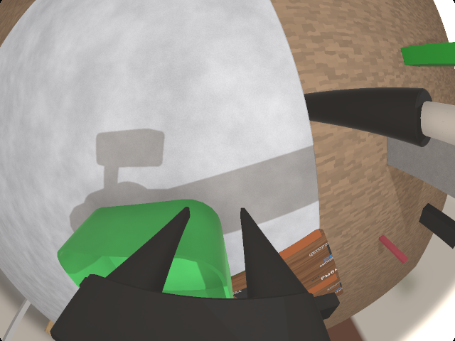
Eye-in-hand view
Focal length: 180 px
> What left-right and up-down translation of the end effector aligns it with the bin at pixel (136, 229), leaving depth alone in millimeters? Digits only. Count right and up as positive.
[-61, -18]
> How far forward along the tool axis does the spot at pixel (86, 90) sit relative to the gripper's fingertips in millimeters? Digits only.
29
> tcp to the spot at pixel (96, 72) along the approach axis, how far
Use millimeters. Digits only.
30
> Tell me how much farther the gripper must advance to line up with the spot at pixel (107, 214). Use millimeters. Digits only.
19
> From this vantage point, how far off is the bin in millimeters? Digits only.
116
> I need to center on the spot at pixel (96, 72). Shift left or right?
left
